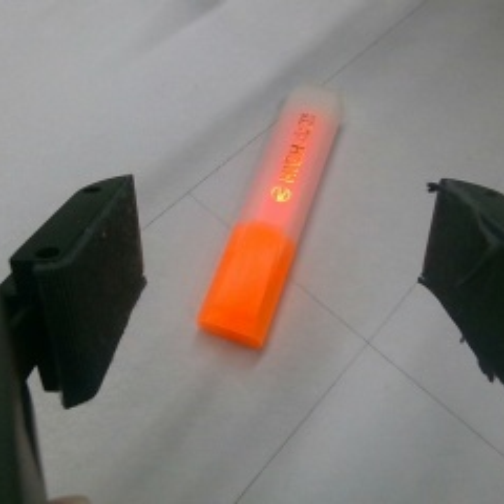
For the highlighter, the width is 2.2 cm.
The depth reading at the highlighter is 16.7 cm.
